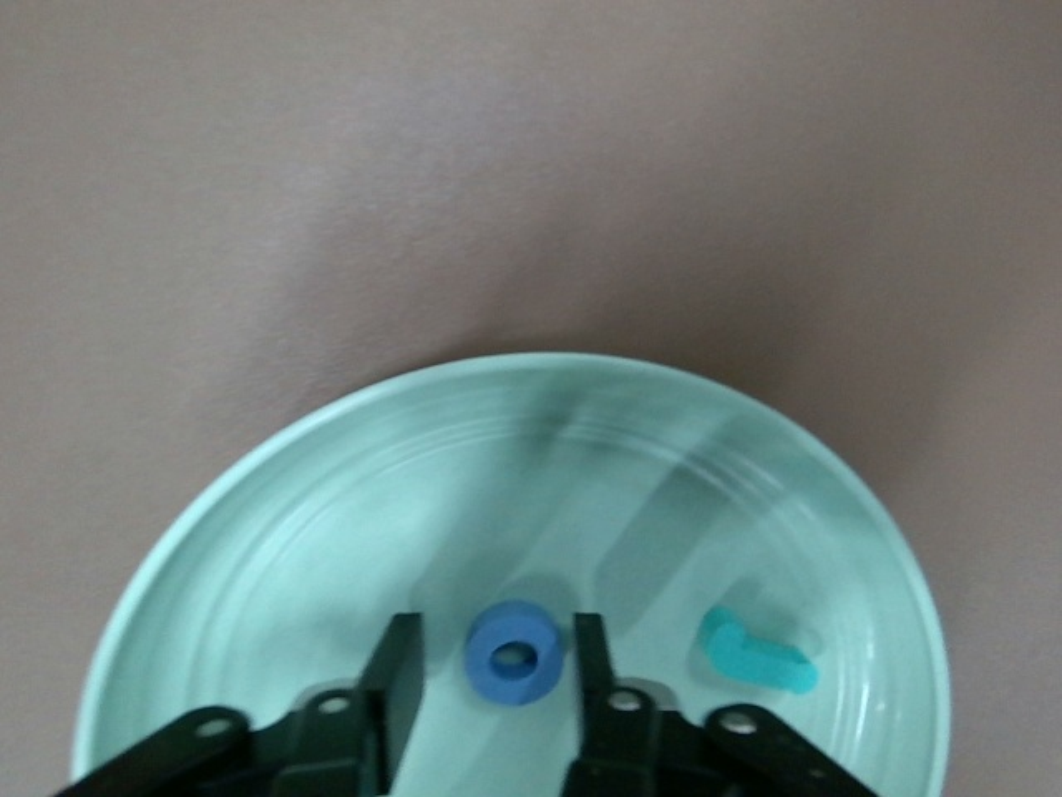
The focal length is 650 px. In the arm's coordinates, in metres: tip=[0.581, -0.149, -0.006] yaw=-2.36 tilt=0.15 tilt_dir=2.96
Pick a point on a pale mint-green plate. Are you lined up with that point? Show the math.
Pale mint-green plate: at (628, 490)
Going straight down, the gripper lands at: (495, 649)
Gap right in the image ≈ 0.034 m
Gap up in the image ≈ 0.041 m
Image right, in the arm's axes = (cos(yaw), sin(yaw)) = (cos(-2.36), sin(-2.36)) = (-0.710, -0.704)
Image up, in the arm's axes = (-sin(yaw), cos(yaw)) = (0.704, -0.710)
Move = gap right × image right + gap up × image up = 0.034 × (-0.710, -0.704) + 0.041 × (0.704, -0.710) = (0.005, -0.053) m
Target = tip + move = (0.581, -0.149) + (0.005, -0.053) = (0.586, -0.202) m
Length of the move = √(0.005² + (-0.053)²) = 0.053 m
Lined up (within 0.02 m)? 0.053 ≥ 0.02, so no
